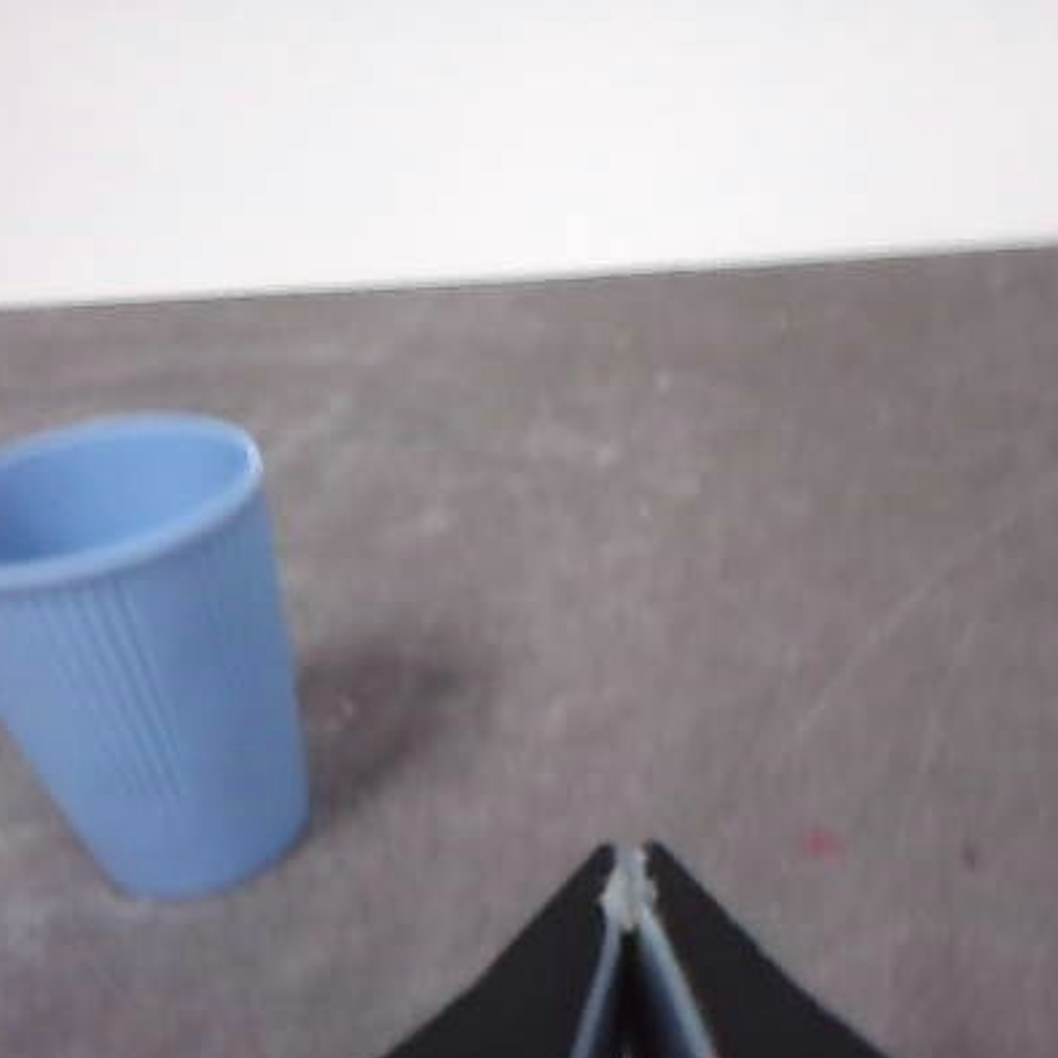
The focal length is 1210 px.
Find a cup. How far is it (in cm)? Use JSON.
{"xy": [114, 645], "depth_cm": 25.5}
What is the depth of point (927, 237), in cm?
70.2
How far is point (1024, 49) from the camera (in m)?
0.64
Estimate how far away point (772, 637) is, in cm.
38.8
